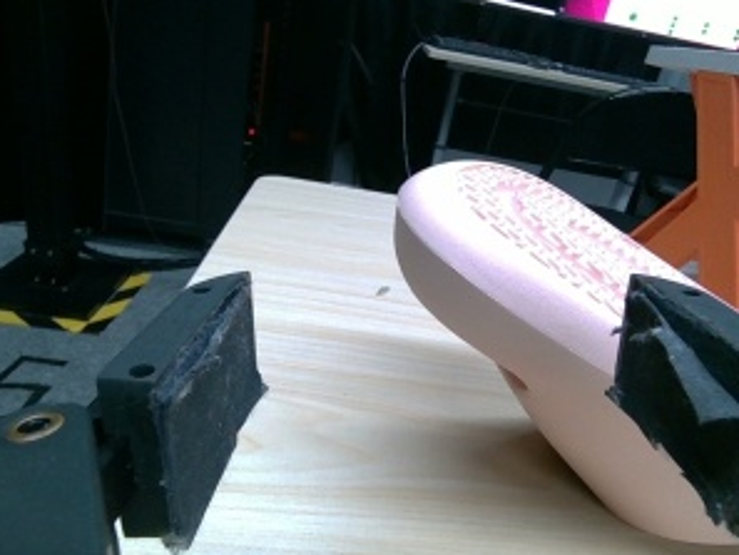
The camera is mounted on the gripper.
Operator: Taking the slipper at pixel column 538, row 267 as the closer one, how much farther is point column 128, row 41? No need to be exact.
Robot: ~1.19 meters
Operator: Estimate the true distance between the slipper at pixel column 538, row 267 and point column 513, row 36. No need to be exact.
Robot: ~2.21 meters
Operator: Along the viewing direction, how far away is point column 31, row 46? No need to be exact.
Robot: ~1.13 meters
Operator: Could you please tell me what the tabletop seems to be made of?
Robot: It seems to be made of light wood or a wood-look material.
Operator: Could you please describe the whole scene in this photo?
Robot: Two dark gripper fingers reach in over a pale tabletop, where a pink slipper-like object with a textured surface rests at a tilt. Behind the table, the room is mostly dark, with an orange support on the right and part of a bright screen at the top right. Yellow and black striped tape marks the floor on the left.
